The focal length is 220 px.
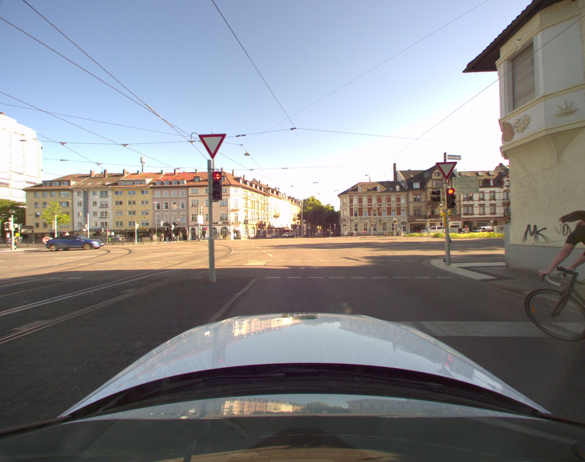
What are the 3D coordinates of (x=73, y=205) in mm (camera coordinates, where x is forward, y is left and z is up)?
(58643, 59823, 6292)

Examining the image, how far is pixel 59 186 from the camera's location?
59.4 metres

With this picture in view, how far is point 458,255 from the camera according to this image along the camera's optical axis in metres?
11.4

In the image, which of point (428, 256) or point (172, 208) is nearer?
point (428, 256)

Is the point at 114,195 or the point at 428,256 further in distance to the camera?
the point at 114,195

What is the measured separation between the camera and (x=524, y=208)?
7.10m

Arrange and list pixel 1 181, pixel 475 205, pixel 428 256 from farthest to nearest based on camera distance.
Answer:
pixel 1 181 > pixel 475 205 > pixel 428 256

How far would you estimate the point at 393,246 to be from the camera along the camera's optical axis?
18371mm

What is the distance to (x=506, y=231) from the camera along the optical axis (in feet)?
25.4

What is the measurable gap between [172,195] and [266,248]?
52.0m

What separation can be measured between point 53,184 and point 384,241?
8493 cm

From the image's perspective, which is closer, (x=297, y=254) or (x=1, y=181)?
(x=297, y=254)

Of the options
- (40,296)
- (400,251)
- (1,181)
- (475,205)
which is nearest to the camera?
(40,296)

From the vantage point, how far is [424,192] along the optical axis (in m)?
57.2

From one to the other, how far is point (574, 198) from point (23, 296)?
45.7 feet

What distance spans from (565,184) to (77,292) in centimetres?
1308

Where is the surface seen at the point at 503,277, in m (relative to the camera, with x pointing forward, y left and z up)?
(6.51, -6.16, -1.40)

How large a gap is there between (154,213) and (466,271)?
221 ft

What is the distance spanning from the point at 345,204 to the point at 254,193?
1093 inches

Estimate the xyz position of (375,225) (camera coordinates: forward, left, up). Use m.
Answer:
(57.71, -20.90, 1.20)

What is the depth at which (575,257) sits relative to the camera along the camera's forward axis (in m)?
2.93

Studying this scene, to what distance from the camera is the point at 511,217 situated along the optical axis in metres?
7.49

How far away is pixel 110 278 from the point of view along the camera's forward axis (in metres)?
7.20
